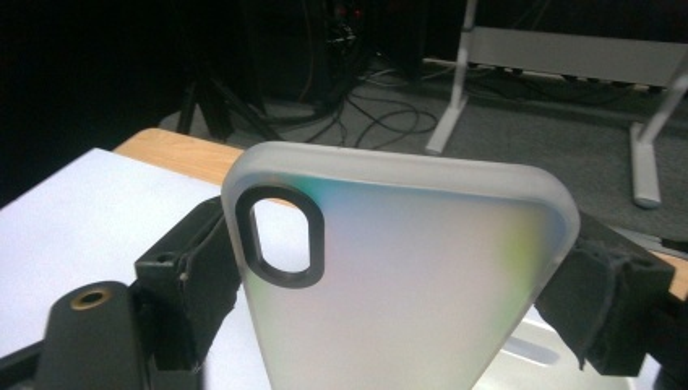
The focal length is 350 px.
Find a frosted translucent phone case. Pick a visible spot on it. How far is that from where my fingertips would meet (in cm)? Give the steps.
Where the fingertips would meet: at (371, 214), depth ≈ 11.2 cm
Frosted translucent phone case: at (406, 275), depth ≈ 7.6 cm
Ahead = object depth - fingertip depth = 7.6 - 11.2 = -3.6 cm
Right of the fingertips ≈ 0.5 cm
Down from the fingertips ≈ 1.1 cm
Total distance = sqrt(ahead^2 + right^2 + down^2) = sqrt((-3.6)^2 + 0.5^2 + 1.1^2) = 3.8 cm
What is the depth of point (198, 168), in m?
0.535
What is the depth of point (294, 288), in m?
0.081
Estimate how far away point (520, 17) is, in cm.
147.6
